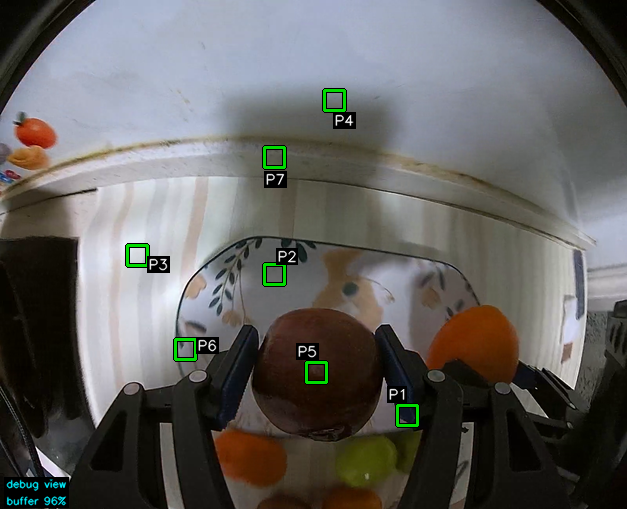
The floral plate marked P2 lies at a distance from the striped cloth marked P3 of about 11.6 centimetres.
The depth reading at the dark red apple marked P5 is 7.5 centimetres.
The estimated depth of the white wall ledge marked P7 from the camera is 16.2 centimetres.
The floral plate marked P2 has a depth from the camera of 15.5 centimetres.
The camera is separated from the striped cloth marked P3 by 15.3 centimetres.
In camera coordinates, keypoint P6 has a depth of 13.3 centimetres.
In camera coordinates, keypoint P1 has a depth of 6.1 centimetres.
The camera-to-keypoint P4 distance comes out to 11.6 centimetres.
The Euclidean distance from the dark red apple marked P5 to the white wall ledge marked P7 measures 14.8 centimetres.
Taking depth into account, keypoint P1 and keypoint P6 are 13.4 centimetres apart.
